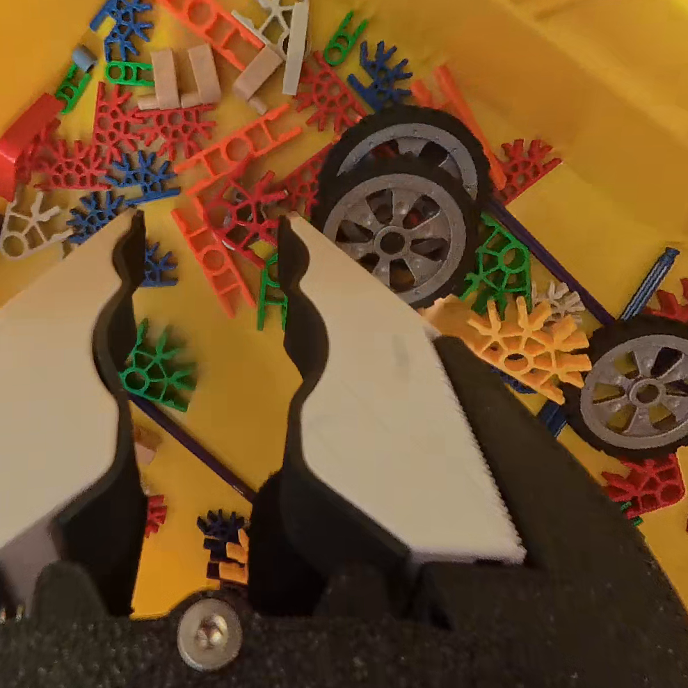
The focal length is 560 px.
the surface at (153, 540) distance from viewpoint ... 7.8 inches.
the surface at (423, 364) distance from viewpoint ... 3.8 inches.
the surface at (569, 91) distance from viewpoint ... 5.3 inches.
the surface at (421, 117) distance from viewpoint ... 5.8 inches.
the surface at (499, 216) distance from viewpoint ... 6.7 inches.
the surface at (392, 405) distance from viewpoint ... 3.4 inches.
